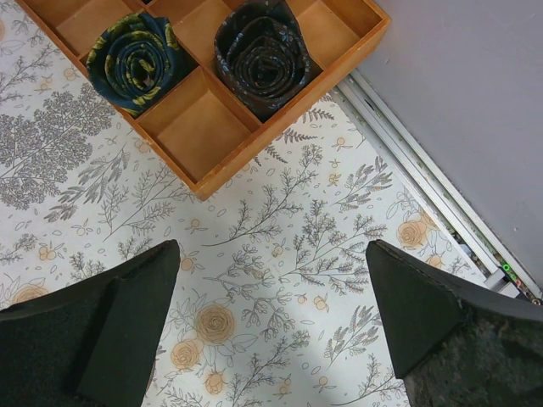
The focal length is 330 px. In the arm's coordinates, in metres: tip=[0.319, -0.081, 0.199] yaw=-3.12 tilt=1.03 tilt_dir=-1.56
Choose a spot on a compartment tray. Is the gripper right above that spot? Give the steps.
Compartment tray: at (204, 127)
Where the gripper would land: (270, 255)
Gap right in the picture ≈ -0.071 m
Gap up in the picture ≈ 0.134 m
Picture right, in the arm's axes = (cos(yaw), sin(yaw)) = (cos(-3.12), sin(-3.12)) = (-1.000, -0.022)
Picture up, in the arm's axes = (-sin(yaw), cos(yaw)) = (0.022, -1.000)
Move = gap right × picture right + gap up × picture up = -0.071 × (-1.000, -0.022) + 0.134 × (0.022, -1.000) = (0.074, -0.132) m
Goal = tip + move = (0.319, -0.081) + (0.074, -0.132) = (0.393, -0.213) m
Distance to move = √(0.074² + (-0.132)²) = 0.151 m
Lined up (within 0.02 m)? 0.151 ≥ 0.02, so no
